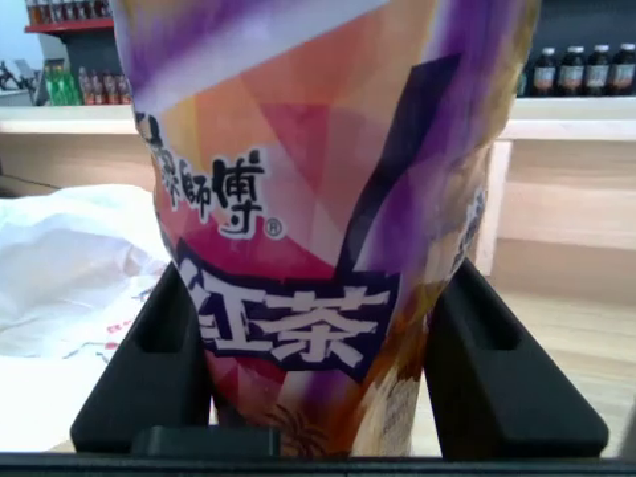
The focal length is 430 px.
Q: What distance is the bag @ <5, 312> from the camera at?
A: 44 centimeters
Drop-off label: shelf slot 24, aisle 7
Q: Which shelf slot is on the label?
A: The label says shelf slot 24.
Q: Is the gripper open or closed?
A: Closed around an object
Q: So which is further, the surface at <546, 308> or the surface at <372, 247>?
A: the surface at <546, 308>
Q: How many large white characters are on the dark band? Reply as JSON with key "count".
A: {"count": 2}
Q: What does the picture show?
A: A shiny purple, orange and pink tea package with Chinese writing is seen up close, with shelves of drinks and a white plastic bag behind it.
Q: Report the depth value at the bottle @ <322, 227>.
A: 6 centimeters
